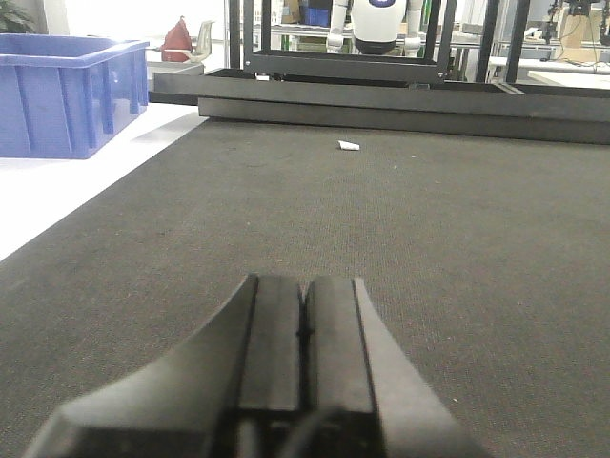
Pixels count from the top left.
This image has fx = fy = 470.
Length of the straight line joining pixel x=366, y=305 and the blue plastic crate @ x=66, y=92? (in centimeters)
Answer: 77.1 centimetres.
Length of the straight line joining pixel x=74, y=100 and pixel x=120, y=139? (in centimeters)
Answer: 14.5 centimetres.
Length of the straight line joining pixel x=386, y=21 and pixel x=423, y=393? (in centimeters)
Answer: 263.7 centimetres.
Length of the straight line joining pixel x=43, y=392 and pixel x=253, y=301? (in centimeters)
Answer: 23.9 centimetres.
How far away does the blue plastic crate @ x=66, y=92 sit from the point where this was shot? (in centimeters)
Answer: 74.5 centimetres.
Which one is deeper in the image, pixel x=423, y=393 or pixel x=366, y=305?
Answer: Pixel x=366, y=305.
